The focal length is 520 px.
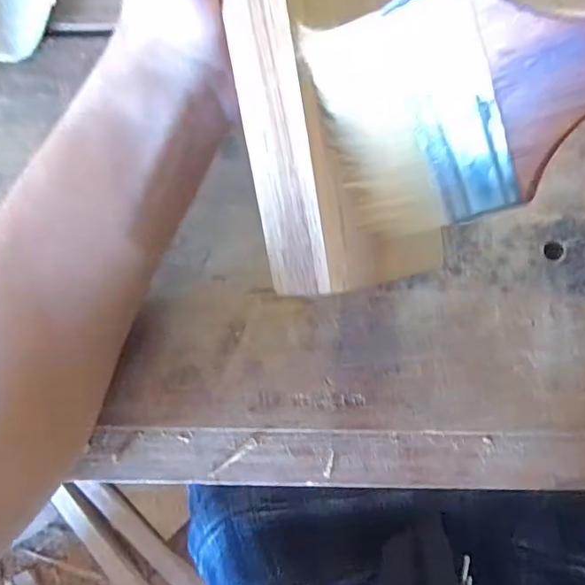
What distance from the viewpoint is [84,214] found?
0.220 metres

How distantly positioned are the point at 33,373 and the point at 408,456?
183 mm

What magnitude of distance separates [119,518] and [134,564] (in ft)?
0.353

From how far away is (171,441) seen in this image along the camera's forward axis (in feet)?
0.920

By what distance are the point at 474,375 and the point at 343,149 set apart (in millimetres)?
133

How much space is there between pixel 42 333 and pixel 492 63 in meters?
0.193

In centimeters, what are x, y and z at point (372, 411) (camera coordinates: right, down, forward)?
(4.1, 6.2, 25.6)

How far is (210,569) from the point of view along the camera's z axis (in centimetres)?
44.1

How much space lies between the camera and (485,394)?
25.1 cm

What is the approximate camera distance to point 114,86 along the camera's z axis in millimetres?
212

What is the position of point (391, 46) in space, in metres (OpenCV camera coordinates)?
(0.033, -0.077, 0.176)

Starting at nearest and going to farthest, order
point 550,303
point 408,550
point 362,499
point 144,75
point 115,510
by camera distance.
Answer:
point 144,75 < point 550,303 < point 408,550 < point 362,499 < point 115,510

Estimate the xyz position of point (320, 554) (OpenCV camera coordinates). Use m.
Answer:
(0.024, 0.216, 0.405)

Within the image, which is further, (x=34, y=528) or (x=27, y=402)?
(x=34, y=528)

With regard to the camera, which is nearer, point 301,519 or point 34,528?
point 301,519

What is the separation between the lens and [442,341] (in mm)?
258

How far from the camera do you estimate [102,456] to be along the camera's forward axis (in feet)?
0.932

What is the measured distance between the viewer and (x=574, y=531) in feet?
1.332

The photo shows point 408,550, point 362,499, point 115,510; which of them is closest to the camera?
point 408,550

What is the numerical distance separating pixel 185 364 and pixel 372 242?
12.1cm

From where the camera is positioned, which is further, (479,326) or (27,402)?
(479,326)

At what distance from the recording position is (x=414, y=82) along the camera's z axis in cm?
17.7

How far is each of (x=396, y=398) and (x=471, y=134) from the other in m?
0.133
